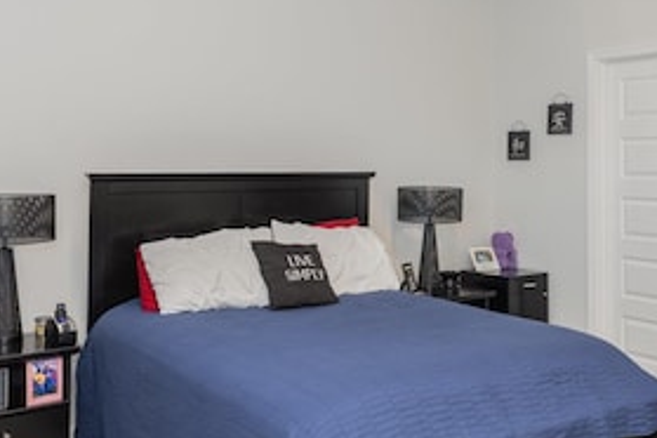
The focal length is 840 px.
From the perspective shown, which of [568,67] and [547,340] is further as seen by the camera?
[568,67]

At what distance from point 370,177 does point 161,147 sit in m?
1.28

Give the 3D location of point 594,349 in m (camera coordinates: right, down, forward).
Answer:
(0.98, 0.47, 3.11)

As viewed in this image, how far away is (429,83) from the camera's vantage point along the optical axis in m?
5.33

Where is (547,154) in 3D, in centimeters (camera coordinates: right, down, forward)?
(138, -41, 520)

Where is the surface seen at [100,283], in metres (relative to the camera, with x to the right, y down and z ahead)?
(-1.07, 0.29, 4.17)

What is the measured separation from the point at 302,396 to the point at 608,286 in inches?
115

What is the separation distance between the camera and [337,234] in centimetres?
442

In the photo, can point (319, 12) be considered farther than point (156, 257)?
Yes

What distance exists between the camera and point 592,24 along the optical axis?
482cm

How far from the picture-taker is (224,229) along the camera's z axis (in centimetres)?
442

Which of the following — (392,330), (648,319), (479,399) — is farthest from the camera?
(648,319)

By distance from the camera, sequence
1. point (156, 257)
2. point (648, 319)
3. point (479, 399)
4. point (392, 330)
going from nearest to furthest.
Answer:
point (479, 399), point (392, 330), point (156, 257), point (648, 319)

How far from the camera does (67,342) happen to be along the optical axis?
3.74 m

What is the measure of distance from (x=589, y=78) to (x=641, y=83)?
1.06 feet

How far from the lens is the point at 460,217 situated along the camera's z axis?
16.6 feet

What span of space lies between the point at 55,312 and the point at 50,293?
126 mm

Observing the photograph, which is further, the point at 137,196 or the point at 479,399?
the point at 137,196

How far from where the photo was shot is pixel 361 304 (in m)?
3.91

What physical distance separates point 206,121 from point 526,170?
83.1 inches

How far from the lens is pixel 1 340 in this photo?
3.69m

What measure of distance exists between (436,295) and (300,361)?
207 cm

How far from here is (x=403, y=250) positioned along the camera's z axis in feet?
17.2
